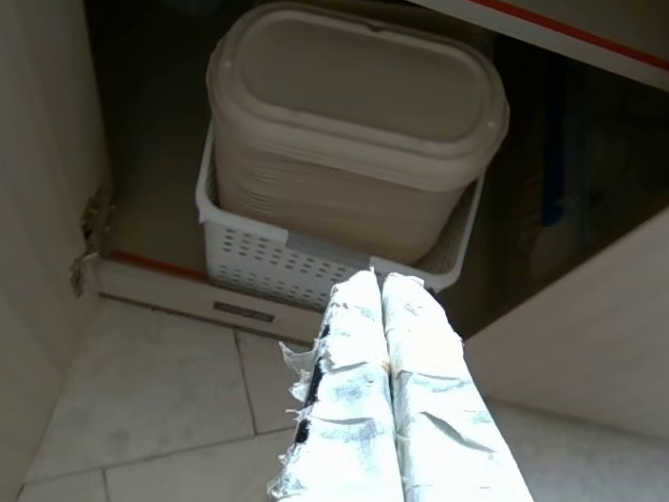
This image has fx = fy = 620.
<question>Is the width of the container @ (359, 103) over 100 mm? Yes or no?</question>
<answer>yes</answer>
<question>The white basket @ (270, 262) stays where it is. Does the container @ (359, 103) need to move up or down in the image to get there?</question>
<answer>down</answer>
